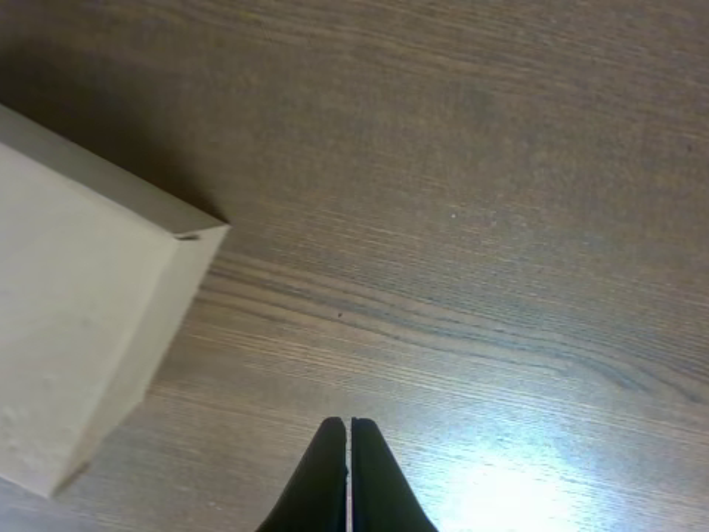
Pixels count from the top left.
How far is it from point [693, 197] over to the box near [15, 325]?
About 39 centimeters.
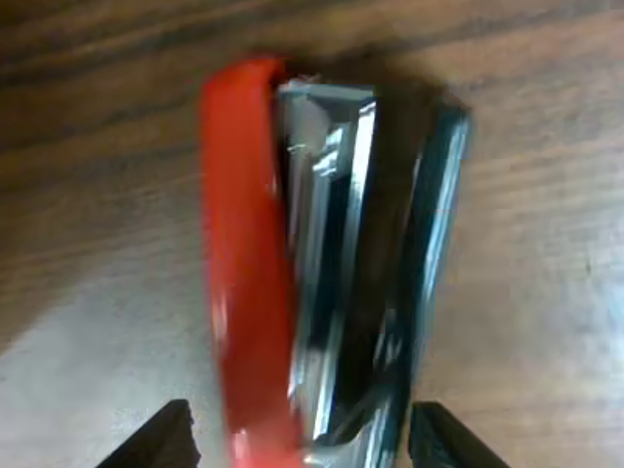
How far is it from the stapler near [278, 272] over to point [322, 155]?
About 2 centimeters.
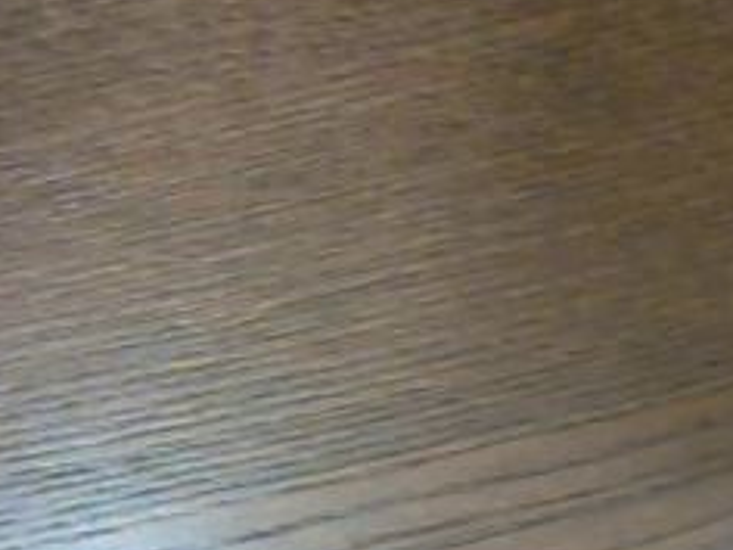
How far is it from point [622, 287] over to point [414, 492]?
About 5 centimeters.
